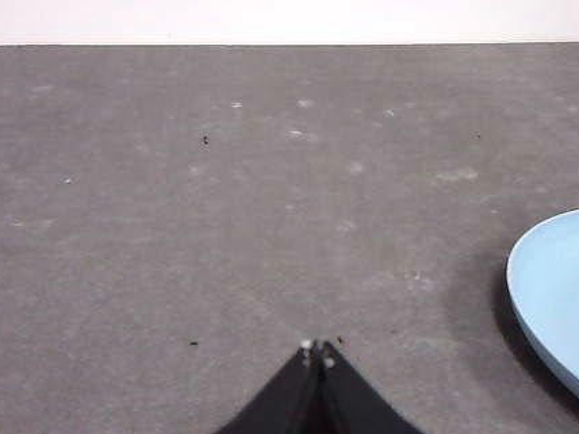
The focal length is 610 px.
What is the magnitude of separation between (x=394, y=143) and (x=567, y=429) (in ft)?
1.002

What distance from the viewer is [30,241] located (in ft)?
1.258

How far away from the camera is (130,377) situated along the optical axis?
28.4 centimetres

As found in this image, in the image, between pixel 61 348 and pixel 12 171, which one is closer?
pixel 61 348

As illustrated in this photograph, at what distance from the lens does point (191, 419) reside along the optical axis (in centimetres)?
26.4

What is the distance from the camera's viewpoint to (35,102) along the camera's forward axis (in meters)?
0.589

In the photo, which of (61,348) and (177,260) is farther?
(177,260)

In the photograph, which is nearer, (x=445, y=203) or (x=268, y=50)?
(x=445, y=203)

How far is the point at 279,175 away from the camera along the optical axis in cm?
46.7

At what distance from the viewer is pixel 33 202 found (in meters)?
0.426

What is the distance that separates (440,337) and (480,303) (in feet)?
0.130

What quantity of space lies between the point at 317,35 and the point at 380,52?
0.083 meters

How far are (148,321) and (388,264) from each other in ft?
0.469

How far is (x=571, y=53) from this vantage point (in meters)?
0.757

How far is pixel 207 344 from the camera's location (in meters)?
0.305

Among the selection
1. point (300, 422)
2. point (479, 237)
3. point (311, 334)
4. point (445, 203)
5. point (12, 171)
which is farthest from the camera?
point (12, 171)

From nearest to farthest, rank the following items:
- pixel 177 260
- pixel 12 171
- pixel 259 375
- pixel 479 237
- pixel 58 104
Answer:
1. pixel 259 375
2. pixel 177 260
3. pixel 479 237
4. pixel 12 171
5. pixel 58 104

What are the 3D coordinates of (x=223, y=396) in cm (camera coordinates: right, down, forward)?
(-2.9, 8.1, 27.5)

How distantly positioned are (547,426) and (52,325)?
0.241m

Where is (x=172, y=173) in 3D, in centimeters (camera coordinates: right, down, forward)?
(-8.7, -3.2, 46.6)

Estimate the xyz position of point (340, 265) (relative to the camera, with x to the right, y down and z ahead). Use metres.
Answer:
(0.030, 0.029, 0.365)

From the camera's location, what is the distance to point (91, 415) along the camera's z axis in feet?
0.872
